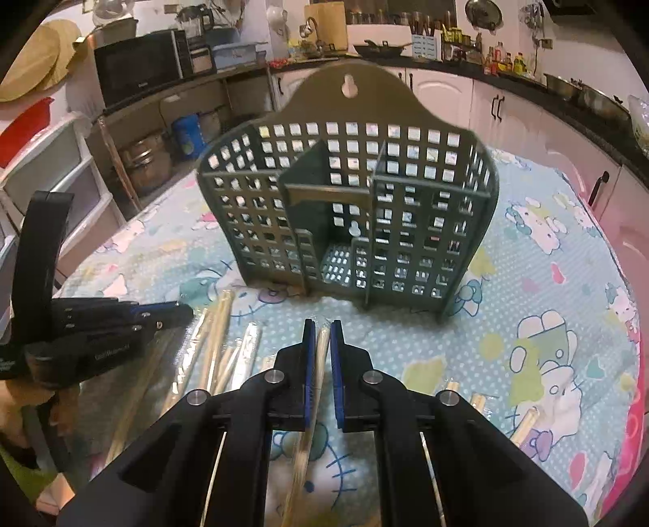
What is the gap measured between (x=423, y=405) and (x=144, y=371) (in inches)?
8.26

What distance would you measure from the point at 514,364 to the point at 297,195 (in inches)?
7.48

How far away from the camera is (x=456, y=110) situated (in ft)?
3.601

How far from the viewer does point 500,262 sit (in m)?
0.197

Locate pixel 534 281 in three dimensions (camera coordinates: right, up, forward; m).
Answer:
(0.203, -0.014, 0.175)

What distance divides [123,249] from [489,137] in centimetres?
138.6

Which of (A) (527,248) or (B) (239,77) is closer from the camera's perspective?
(A) (527,248)

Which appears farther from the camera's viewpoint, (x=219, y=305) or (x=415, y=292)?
(x=219, y=305)

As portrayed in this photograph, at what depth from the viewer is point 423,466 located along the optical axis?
0.122ft

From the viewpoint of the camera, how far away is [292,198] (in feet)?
0.447

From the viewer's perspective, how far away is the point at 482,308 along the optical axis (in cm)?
16.7

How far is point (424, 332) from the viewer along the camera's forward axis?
0.540 ft

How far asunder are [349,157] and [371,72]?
69mm

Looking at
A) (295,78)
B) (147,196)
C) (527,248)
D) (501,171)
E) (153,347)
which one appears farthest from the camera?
(295,78)

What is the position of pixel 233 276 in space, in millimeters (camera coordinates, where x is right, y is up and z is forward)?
(-82, -9, 219)

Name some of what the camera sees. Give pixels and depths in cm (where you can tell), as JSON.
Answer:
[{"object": "chopstick", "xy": [320, 365]}, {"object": "bench", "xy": [507, 325], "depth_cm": 15.3}, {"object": "green rack", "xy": [349, 211]}]

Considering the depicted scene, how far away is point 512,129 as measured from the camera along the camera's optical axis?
2.089ft

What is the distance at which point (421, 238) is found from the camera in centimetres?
12.9
